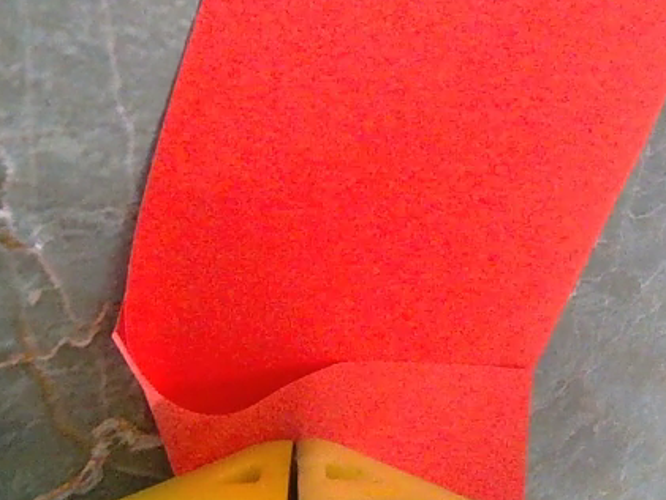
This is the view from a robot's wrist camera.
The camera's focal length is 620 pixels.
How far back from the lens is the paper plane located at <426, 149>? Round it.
9cm
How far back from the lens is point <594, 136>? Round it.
12cm
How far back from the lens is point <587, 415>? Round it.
17cm
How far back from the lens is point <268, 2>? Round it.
7cm
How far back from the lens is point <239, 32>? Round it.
6cm
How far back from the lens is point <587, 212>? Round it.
12cm
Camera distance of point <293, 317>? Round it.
8cm
